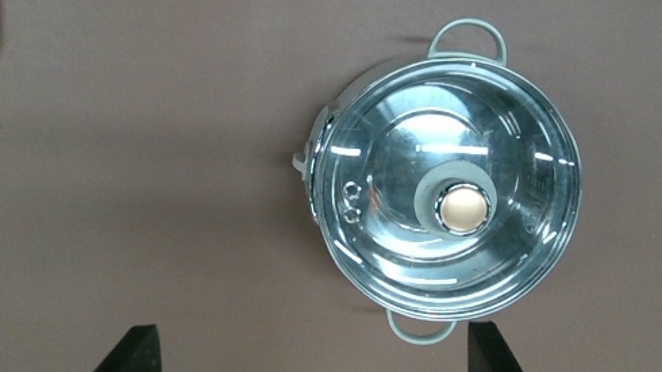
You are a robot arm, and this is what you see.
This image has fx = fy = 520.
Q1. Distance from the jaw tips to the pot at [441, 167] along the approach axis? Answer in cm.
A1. 27.4 cm

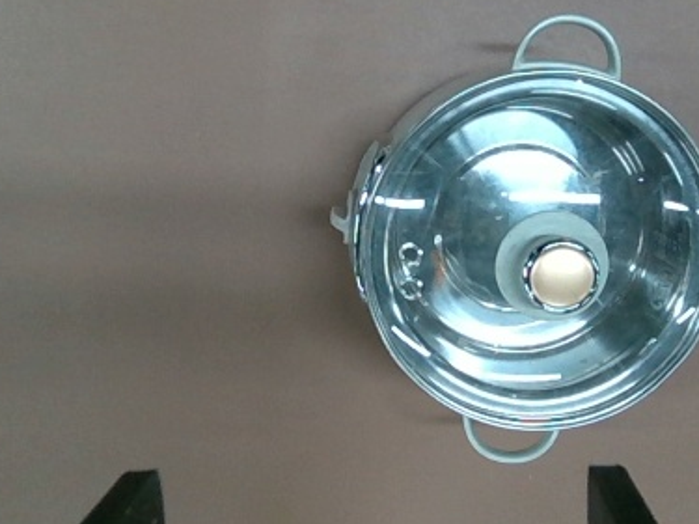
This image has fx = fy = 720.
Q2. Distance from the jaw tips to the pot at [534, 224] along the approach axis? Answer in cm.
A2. 27.5 cm

